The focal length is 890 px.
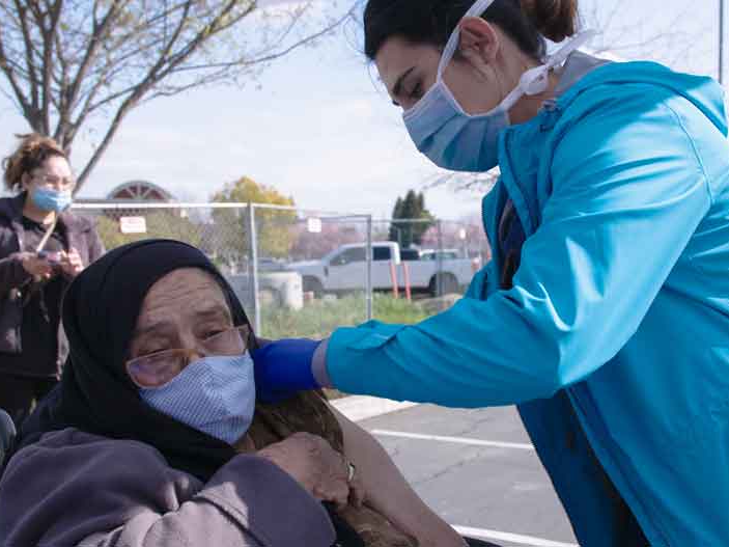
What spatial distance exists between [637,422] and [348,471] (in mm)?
868

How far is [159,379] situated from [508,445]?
5.02 m

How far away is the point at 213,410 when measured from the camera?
1903 millimetres

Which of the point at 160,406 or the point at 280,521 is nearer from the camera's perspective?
the point at 280,521

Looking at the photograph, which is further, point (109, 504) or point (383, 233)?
point (383, 233)

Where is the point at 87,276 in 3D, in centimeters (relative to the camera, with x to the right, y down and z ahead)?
(-62, 1, 207)

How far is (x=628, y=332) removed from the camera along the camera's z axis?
1112mm

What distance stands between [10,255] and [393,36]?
131 inches

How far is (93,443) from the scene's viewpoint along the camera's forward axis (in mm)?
1763

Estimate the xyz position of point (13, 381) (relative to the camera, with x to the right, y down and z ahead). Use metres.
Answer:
(-1.67, 0.52, 4.40)

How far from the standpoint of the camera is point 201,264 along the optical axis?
2140mm

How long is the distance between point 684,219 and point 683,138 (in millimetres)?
115

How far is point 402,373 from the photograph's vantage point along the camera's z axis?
3.70 ft

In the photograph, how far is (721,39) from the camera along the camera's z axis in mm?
12373

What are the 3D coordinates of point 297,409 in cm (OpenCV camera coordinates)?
(-16, 32, 211)

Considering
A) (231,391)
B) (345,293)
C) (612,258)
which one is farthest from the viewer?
(345,293)

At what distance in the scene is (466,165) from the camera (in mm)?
1743

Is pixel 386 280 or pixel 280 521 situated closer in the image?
pixel 280 521

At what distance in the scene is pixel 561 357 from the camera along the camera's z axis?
104 cm

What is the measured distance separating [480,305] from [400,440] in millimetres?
5898

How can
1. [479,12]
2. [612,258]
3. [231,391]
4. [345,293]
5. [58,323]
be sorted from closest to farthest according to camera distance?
[612,258] → [479,12] → [231,391] → [58,323] → [345,293]

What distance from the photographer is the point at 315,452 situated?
72.9 inches

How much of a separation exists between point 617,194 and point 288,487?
843mm
